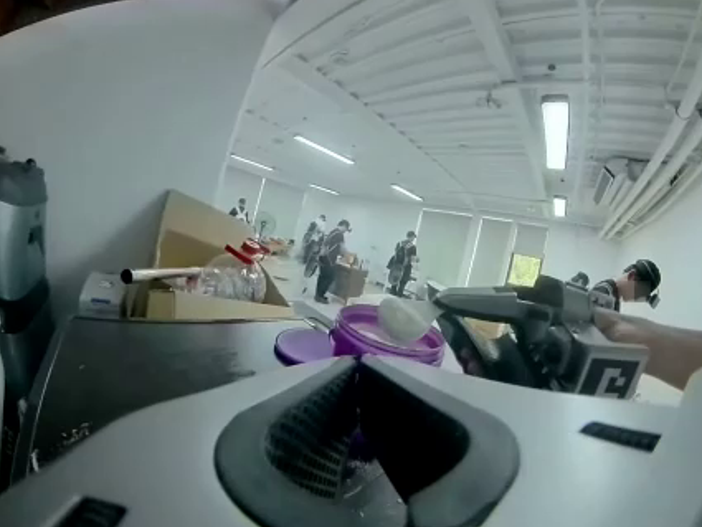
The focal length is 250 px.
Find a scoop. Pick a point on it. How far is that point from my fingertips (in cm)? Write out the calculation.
Where the fingertips would meet: pixel (372, 351), depth ≈ 11.0 cm
Scoop: pixel (407, 321), depth ≈ 19.7 cm
Forward = object depth - fingertip depth = 19.7 - 11.0 = 8.7 cm
Right of the fingertips ≈ 3.4 cm
Down from the fingertips ≈ 1.6 cm
Total distance = √(forward² + right² + down²) = √(8.7² + 3.4² + 1.6²) = 9.5 cm
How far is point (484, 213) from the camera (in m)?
4.087
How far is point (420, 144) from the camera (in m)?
3.505
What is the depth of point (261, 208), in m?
5.459
